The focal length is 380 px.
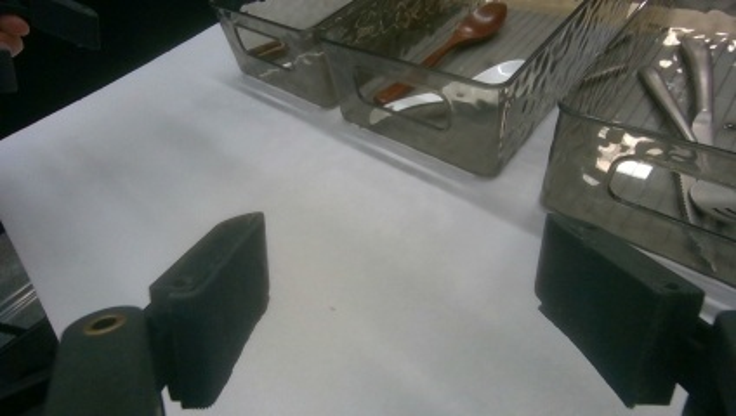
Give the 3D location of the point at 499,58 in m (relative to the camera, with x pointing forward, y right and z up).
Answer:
(0.357, 0.125, 0.143)

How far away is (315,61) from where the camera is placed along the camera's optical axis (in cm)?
31.4

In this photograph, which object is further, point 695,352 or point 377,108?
point 377,108

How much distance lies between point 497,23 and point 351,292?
30.2cm

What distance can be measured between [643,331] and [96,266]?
328mm

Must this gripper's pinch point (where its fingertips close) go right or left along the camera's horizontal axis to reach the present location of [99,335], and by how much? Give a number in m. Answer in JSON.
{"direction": "left", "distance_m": 0.050}

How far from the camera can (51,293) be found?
0.268 meters

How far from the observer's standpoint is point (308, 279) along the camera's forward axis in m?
0.239

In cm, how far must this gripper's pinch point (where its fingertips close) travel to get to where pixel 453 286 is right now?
12.1

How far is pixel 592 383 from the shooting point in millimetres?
176

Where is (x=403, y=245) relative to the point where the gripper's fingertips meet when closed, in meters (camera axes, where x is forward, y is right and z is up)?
(0.131, 0.014, -0.017)

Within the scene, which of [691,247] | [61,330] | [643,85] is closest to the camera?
[691,247]

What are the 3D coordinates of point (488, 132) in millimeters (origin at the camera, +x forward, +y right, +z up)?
(233, 75, 47)

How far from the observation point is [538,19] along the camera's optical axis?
0.388 m

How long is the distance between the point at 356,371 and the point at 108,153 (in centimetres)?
33.4

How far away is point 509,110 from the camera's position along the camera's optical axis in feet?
0.737

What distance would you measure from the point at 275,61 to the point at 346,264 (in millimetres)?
230

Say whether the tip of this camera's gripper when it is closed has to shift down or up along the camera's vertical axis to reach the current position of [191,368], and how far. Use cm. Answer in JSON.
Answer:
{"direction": "down", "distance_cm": 2.2}

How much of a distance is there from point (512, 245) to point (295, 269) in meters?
0.137

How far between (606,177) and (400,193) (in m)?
0.127

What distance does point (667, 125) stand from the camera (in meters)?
0.268

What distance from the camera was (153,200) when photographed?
315 mm

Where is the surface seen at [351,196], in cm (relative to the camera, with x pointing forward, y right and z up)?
(27.8, -1.2, 0.8)

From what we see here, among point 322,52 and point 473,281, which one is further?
point 322,52

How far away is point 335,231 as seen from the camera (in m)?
0.260

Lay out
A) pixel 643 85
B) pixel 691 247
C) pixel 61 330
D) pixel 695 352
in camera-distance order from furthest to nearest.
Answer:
1. pixel 643 85
2. pixel 61 330
3. pixel 691 247
4. pixel 695 352

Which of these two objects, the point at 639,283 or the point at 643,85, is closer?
the point at 639,283
